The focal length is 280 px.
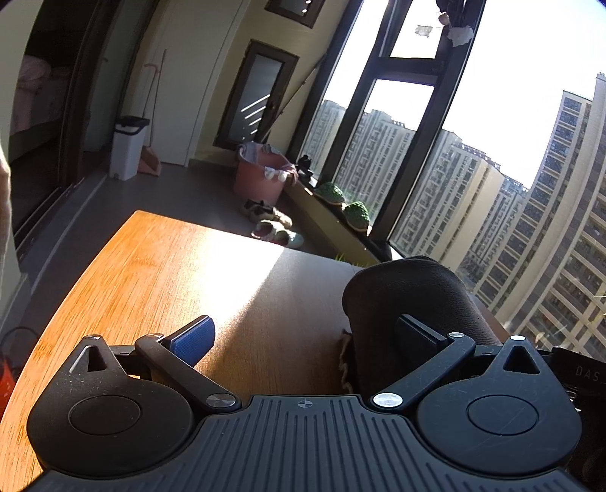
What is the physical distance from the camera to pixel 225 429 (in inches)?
1.98

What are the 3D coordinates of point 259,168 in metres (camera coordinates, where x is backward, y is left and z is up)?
(-1.766, 0.299, 0.527)

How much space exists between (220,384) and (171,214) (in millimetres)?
1453

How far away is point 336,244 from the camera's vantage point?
1.563 m

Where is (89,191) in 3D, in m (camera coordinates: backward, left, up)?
(-1.168, 1.149, 0.315)

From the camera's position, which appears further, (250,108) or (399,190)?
(250,108)

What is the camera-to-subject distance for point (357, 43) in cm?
182.8

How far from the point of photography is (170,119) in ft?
6.185

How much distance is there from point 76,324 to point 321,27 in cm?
268.0

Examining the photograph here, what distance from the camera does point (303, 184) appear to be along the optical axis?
203.1cm

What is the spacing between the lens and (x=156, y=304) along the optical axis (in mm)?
165

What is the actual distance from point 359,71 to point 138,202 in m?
1.711

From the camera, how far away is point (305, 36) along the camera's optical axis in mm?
1918

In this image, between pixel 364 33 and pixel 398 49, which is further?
pixel 364 33

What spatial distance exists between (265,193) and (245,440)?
1.868m

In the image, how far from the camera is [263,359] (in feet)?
0.539

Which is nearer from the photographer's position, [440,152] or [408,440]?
[408,440]

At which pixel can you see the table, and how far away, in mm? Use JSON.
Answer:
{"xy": [152, 283], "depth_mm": 179}
